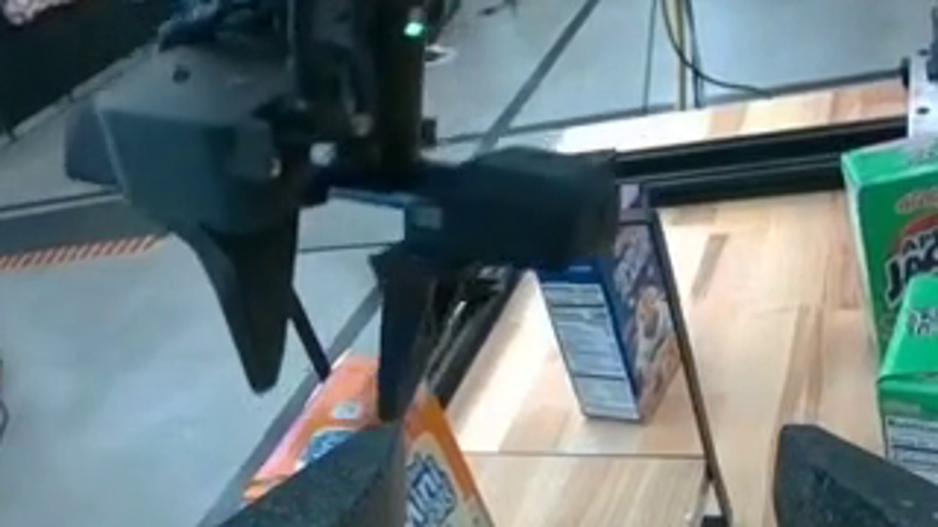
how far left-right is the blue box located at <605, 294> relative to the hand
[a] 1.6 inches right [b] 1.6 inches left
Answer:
[a]
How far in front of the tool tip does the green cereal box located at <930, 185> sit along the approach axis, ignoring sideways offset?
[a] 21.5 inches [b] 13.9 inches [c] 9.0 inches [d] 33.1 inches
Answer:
[b]
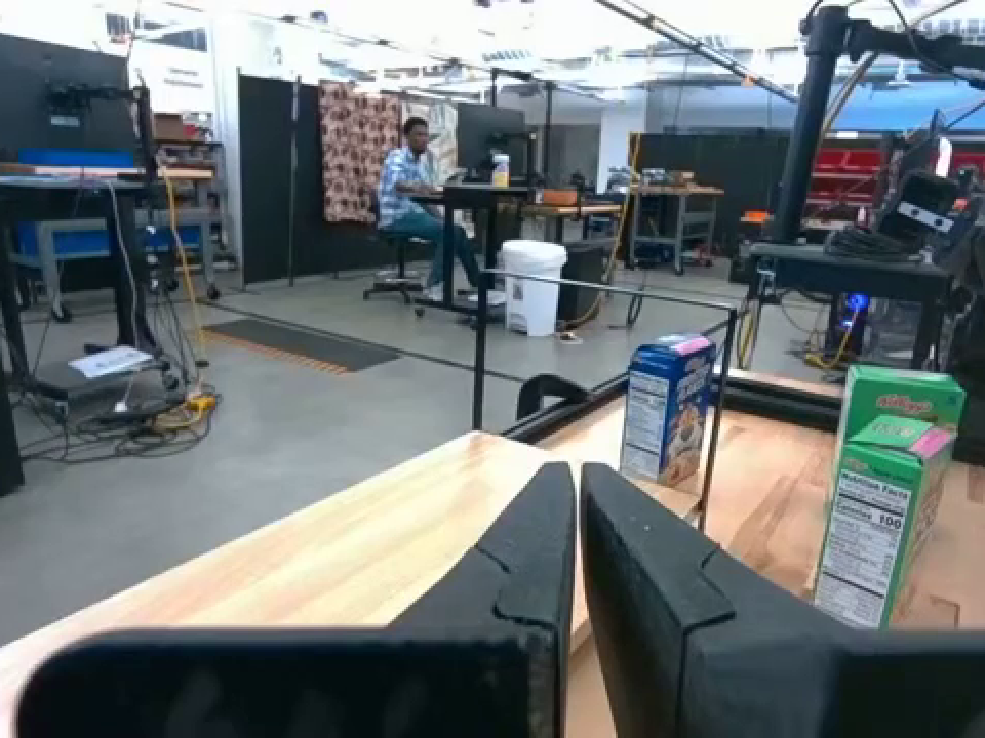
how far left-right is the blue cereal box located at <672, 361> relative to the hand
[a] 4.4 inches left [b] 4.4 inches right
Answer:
[b]
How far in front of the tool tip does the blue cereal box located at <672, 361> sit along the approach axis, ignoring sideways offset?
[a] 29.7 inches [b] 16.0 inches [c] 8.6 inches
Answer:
[b]
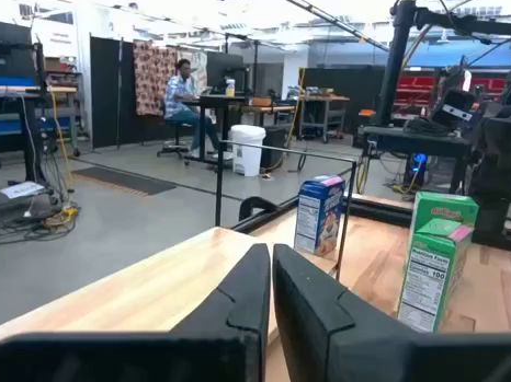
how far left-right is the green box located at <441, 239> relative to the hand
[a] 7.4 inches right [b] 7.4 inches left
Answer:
[a]
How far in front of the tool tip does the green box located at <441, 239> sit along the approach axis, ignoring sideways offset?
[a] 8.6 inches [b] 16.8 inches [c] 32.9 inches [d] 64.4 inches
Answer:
[a]
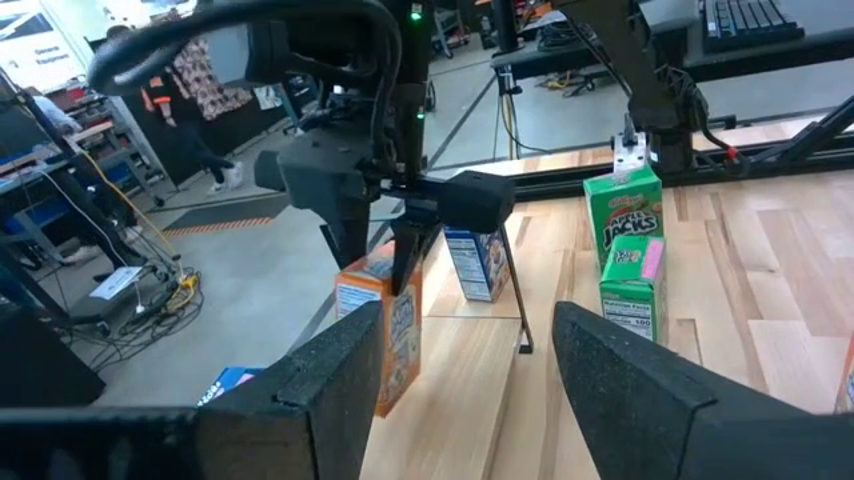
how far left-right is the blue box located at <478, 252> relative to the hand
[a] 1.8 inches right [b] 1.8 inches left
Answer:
[a]
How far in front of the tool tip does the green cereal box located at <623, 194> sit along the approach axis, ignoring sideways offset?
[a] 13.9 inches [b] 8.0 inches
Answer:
[a]
